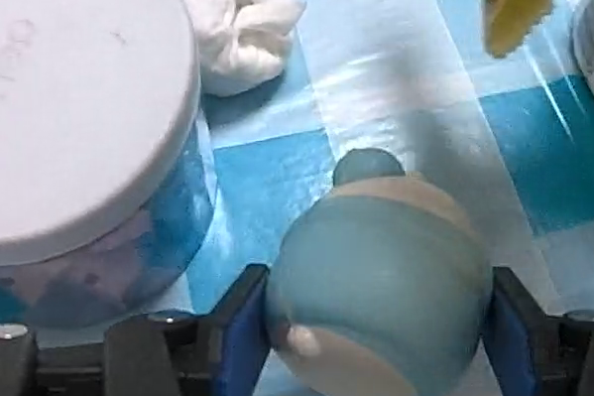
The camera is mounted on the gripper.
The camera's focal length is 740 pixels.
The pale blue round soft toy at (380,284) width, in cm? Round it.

4 cm

